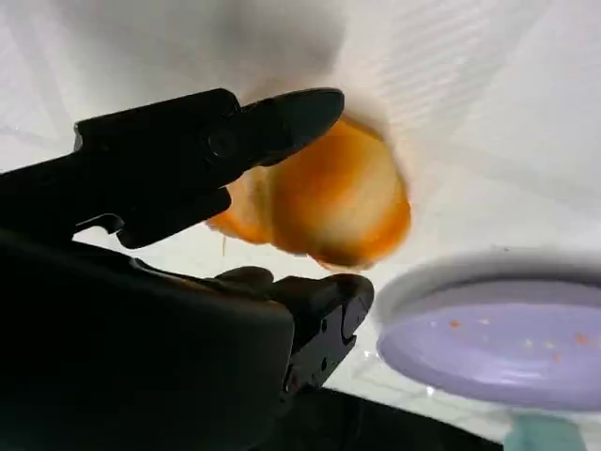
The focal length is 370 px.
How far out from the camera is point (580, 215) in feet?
0.542

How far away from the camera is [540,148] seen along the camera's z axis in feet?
0.473

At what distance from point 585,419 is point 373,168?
41.3 centimetres

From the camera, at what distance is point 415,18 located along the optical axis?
120 mm

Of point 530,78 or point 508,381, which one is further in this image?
point 508,381

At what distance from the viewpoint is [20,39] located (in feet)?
0.548

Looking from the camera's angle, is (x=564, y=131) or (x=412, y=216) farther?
(x=412, y=216)

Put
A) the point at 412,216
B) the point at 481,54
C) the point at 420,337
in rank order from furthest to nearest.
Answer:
the point at 420,337
the point at 412,216
the point at 481,54

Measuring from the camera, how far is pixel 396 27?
0.123 metres

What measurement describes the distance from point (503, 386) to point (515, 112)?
0.277 metres

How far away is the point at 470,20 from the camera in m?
0.116

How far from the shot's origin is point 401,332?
290 mm

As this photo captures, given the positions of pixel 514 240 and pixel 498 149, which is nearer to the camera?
pixel 498 149

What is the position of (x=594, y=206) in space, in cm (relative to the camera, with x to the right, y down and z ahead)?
(12.9, -1.0, 15.9)

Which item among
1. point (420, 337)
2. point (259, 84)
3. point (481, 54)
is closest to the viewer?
point (481, 54)

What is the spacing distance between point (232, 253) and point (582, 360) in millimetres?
268

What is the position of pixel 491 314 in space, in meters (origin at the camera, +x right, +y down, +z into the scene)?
(0.130, 0.058, 0.249)

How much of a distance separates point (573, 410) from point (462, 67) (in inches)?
12.04

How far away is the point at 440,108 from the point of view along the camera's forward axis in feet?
0.466

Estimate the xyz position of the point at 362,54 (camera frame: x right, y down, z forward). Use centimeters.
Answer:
(2.2, -6.4, 13.4)

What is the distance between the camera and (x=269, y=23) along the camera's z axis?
0.438ft

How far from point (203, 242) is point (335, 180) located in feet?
0.493
